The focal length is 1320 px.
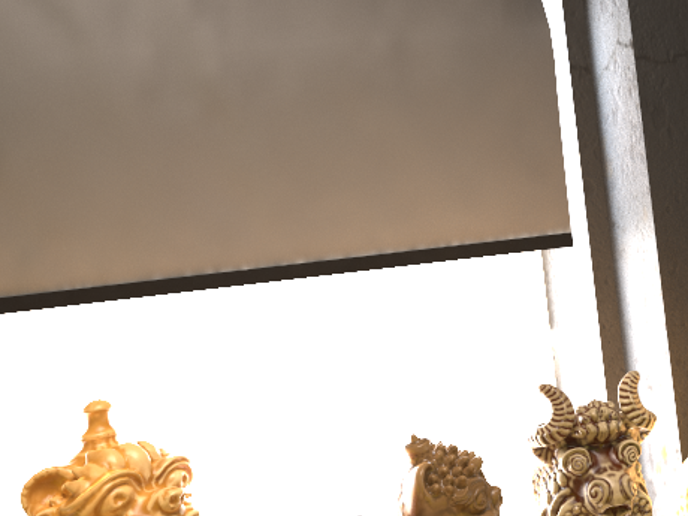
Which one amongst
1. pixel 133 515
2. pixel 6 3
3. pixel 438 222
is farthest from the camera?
pixel 438 222

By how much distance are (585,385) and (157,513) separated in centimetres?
127

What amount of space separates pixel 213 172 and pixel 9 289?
1.38 ft

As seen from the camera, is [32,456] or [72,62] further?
[32,456]

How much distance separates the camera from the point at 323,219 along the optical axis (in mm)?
2634

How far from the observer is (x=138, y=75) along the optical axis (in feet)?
8.36

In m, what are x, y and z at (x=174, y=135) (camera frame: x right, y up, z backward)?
(-0.32, 0.24, -2.57)

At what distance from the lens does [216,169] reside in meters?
2.58

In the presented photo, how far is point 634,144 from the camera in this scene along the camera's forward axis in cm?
260

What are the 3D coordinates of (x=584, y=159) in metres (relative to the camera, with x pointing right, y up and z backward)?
(0.51, 0.21, -2.76)

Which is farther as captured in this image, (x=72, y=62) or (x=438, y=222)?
(x=438, y=222)

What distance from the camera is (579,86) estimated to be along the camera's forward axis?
276cm

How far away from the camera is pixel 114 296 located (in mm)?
2542

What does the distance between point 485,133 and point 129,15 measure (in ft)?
2.44

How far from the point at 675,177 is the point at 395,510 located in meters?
0.95

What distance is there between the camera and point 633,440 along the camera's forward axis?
2077 millimetres

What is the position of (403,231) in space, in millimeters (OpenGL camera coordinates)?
(119, 54, -2671)

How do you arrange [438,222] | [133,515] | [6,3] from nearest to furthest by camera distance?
[133,515] < [6,3] < [438,222]

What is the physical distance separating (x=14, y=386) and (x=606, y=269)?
4.01ft

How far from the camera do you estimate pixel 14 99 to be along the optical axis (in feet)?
8.20

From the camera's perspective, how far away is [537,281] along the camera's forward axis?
3.03 meters

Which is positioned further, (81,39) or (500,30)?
(500,30)

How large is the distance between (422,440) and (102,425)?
468mm
